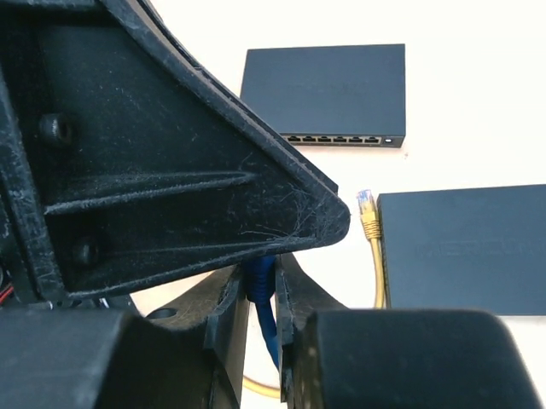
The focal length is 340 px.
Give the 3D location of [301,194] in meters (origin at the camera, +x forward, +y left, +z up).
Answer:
(0.091, -0.007, 0.003)

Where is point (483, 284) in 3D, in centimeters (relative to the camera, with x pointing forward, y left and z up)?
(24.6, -15.4, -5.7)

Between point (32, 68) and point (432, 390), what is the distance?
8.1 cm

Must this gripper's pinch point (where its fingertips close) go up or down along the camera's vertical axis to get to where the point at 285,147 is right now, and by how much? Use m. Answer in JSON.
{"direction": "up", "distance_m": 0.035}

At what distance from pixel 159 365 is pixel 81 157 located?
0.174 feet

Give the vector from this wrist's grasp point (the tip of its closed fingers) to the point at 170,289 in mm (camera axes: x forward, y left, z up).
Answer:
(168, 93, -59)

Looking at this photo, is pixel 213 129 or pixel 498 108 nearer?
pixel 213 129

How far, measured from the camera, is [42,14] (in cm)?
6.2

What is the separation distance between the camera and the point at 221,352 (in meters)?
0.068

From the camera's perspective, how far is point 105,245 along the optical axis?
0.270ft

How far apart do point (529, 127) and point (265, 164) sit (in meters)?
0.319

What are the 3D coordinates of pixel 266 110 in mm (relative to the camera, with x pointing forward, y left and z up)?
(320, 8, 92)

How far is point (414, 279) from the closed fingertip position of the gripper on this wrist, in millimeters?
158

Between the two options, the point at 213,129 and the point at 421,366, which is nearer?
the point at 421,366

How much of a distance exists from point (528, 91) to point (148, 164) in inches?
14.26

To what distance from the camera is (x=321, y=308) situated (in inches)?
3.05

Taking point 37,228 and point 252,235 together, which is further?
point 252,235

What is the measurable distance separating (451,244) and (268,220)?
21.8 cm

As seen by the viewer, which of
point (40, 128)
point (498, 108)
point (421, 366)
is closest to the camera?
point (421, 366)

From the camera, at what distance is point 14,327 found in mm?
34

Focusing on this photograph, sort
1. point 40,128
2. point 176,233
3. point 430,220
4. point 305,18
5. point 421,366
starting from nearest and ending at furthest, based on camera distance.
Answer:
point 421,366 < point 40,128 < point 176,233 < point 430,220 < point 305,18

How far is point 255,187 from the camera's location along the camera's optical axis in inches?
3.41

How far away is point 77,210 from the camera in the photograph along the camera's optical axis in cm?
7.3

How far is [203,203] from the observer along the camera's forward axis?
84 mm

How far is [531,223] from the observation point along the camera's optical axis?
0.827ft

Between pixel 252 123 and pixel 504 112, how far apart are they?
0.320 metres

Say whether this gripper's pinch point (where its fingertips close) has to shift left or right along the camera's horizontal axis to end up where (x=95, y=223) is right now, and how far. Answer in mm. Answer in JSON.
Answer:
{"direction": "left", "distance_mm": 37}
